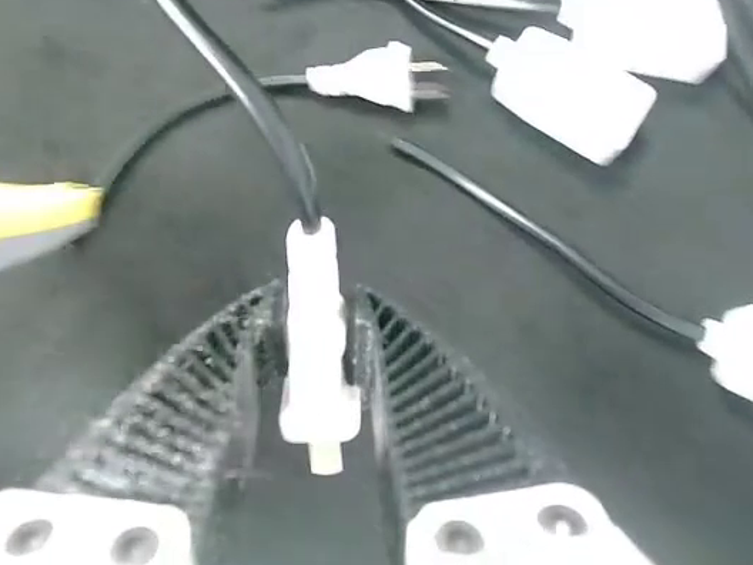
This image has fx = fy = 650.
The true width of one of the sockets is three centimetres.
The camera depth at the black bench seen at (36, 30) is twenty-nine centimetres.
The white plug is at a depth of twelve centimetres.
